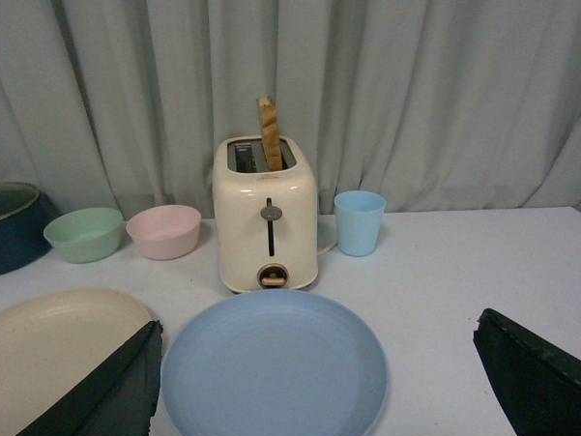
Input: which way does the cream toaster seen at [266, 208] move in the image to get to the plate seen at [275, 376], up or down?
Output: down
Input: do the fingertips overshoot the cream toaster seen at [266, 208] when the gripper goes 60 cm forward? Reply YES or NO.
Output: YES.
Input: is the robot's hand on the left or right of the cream toaster seen at [266, 208] in this shot?
Output: right
Input: Is 8 cm of forward travel too little to carry the fingertips to the point where they line up with the plate seen at [275, 376]? Reply YES or NO.
Output: YES.
